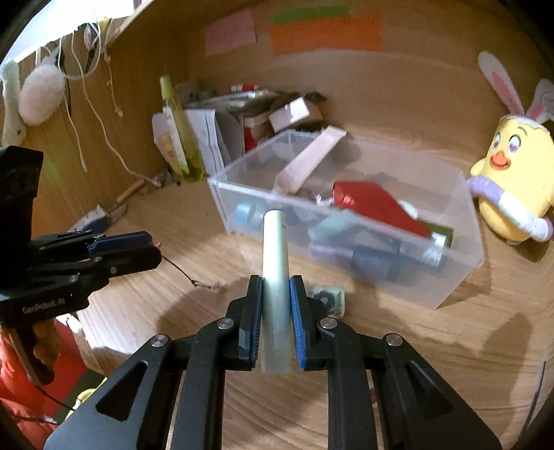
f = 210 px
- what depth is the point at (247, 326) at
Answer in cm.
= 7.7
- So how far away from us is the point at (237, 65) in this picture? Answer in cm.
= 35.9
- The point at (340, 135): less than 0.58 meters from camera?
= Yes.
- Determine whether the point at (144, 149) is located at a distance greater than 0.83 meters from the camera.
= No.
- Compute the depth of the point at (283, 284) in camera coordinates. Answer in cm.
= 11.4
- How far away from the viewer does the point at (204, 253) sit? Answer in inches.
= 9.6
